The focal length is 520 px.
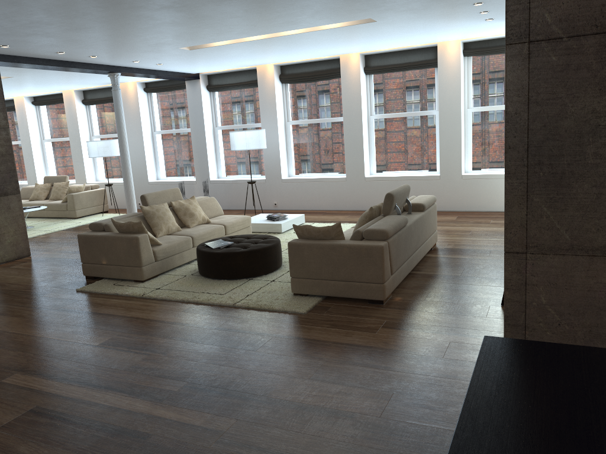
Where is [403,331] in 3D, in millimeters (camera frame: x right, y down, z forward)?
(831, 865, 4346)

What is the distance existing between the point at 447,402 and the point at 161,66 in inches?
333

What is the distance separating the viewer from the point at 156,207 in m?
7.22

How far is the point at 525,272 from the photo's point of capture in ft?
8.65

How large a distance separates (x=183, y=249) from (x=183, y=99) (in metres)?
6.34

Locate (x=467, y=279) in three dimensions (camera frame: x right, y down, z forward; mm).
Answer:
(1757, 565, 5594)

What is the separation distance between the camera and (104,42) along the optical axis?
7.01m

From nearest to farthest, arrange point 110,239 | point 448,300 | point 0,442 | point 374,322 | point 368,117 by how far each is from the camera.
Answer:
point 0,442 < point 374,322 < point 448,300 < point 110,239 < point 368,117

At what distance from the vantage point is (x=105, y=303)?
18.4ft

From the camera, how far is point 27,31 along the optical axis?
5970 mm

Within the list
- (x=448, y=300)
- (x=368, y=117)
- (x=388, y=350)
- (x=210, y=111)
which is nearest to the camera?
(x=388, y=350)

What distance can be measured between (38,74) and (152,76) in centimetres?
203

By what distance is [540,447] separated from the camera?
4.06 feet

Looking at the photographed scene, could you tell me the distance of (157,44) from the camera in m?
7.42

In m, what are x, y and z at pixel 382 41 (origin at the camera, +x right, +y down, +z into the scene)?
(1.30, -3.02, 8.55)

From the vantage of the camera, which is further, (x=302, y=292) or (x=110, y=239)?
(x=110, y=239)

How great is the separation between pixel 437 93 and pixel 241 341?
707 centimetres

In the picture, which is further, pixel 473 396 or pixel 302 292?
pixel 302 292

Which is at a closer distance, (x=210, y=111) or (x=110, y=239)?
(x=110, y=239)

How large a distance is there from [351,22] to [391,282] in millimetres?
3742

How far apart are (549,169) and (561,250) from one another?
0.40 metres

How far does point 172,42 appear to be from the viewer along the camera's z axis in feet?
24.1

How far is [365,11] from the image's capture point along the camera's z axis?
6.15m
